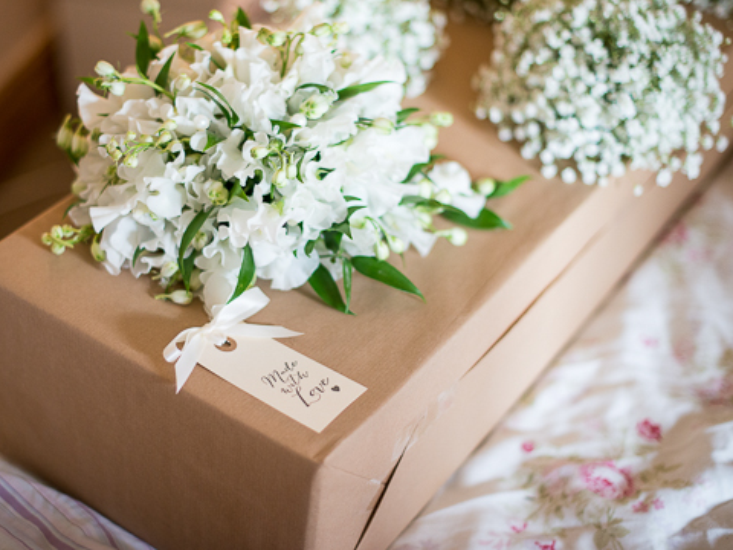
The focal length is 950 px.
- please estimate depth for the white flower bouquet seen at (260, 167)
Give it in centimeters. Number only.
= 45.3
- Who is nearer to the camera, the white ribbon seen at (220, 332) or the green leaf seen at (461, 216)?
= white ribbon
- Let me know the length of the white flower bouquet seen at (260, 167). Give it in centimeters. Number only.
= 22.8
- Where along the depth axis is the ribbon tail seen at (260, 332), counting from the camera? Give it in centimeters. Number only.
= 47.4
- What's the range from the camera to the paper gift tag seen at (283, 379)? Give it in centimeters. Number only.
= 45.4
